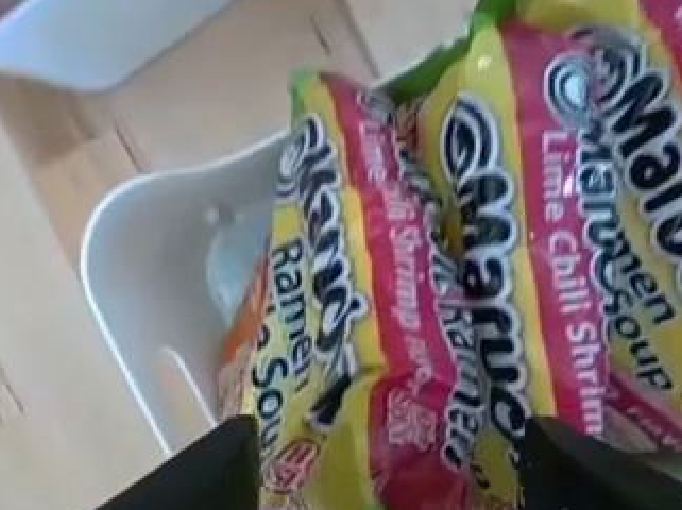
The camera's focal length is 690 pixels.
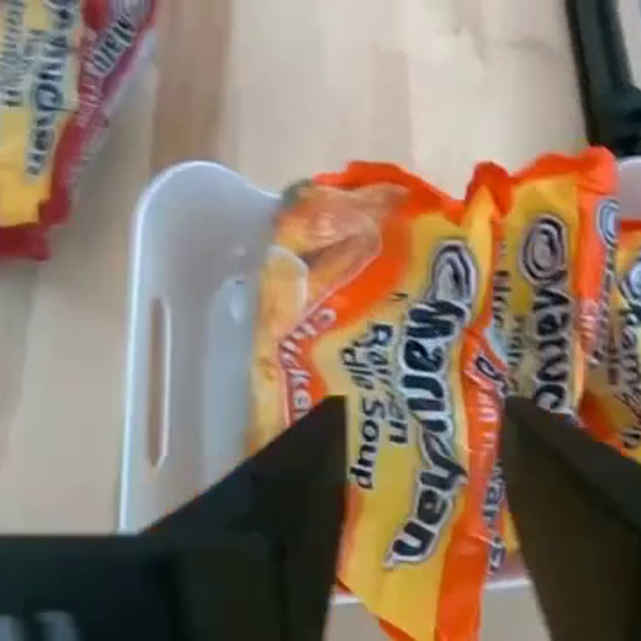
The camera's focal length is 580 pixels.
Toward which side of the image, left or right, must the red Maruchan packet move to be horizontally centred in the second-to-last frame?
Left.
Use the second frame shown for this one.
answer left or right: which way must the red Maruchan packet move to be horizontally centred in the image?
Right.
